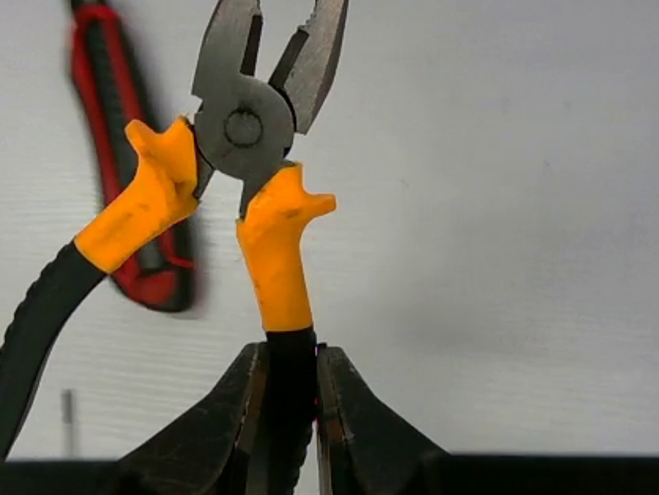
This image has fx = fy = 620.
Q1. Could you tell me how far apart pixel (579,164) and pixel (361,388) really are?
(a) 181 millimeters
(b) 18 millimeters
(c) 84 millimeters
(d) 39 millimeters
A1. a

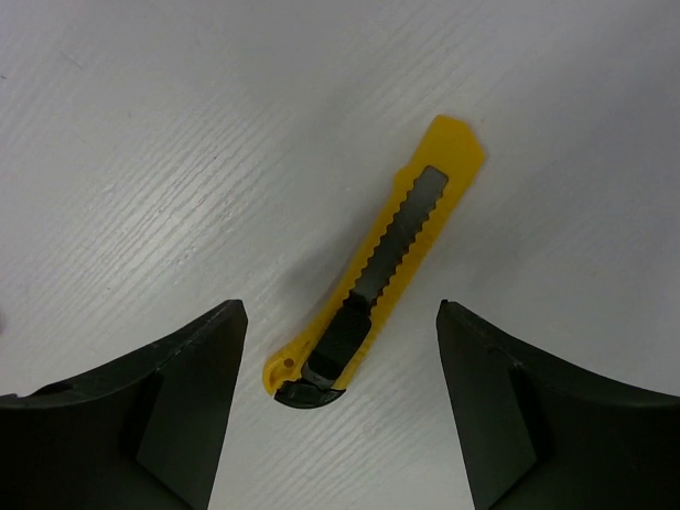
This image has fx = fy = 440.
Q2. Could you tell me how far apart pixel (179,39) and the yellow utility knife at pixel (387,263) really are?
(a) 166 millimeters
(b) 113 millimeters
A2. b

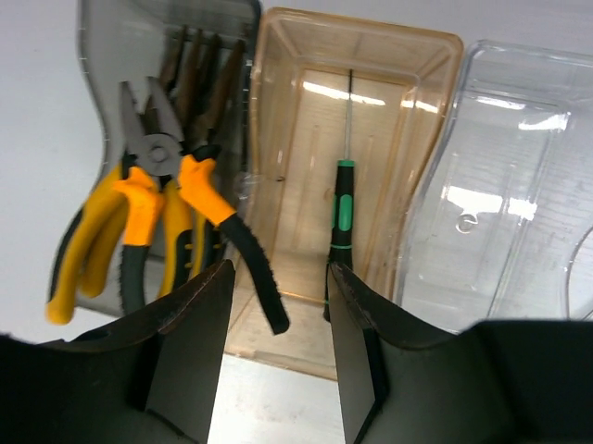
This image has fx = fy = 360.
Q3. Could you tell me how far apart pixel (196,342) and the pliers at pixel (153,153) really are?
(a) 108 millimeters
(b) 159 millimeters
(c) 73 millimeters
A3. a

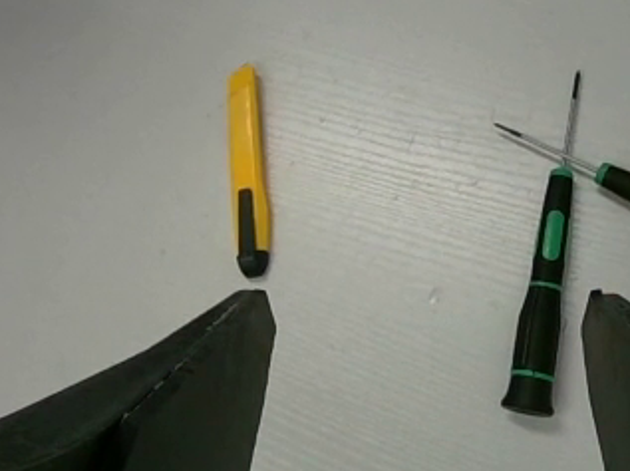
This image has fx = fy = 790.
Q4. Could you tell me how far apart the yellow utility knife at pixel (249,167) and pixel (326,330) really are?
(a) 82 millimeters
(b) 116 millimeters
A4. a

